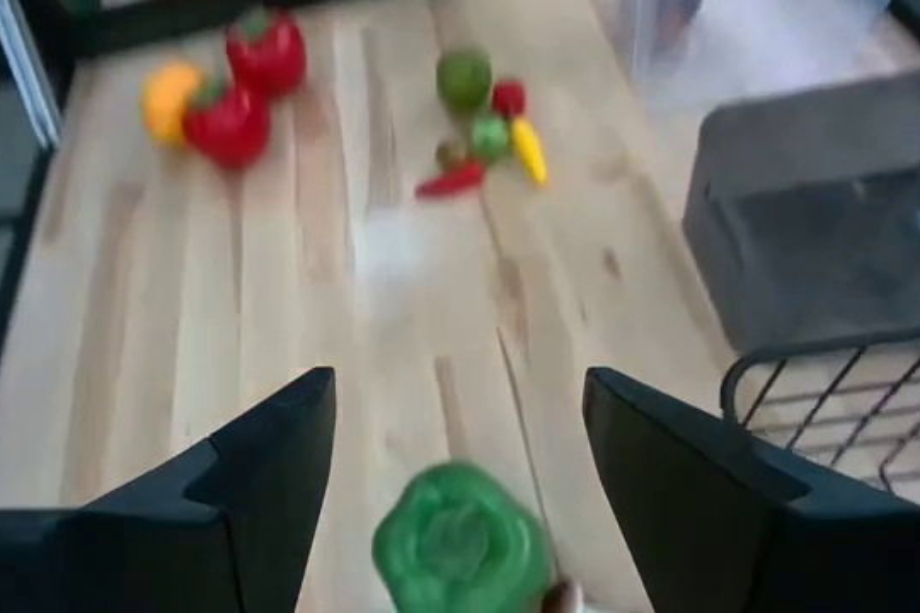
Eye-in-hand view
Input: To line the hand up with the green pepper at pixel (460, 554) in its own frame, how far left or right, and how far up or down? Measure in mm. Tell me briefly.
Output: You'd move 6 millimetres to the right and 124 millimetres down.
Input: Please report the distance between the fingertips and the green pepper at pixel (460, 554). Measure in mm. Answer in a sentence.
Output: The green pepper at pixel (460, 554) is located 150 millimetres from the end effector's fingertips.
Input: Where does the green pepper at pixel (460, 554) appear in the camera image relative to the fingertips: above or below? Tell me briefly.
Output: The green pepper at pixel (460, 554) appears below the fingertips in the camera image.
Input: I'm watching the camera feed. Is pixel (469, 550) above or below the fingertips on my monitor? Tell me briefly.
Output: In the camera image, pixel (469, 550) is below the fingertips.
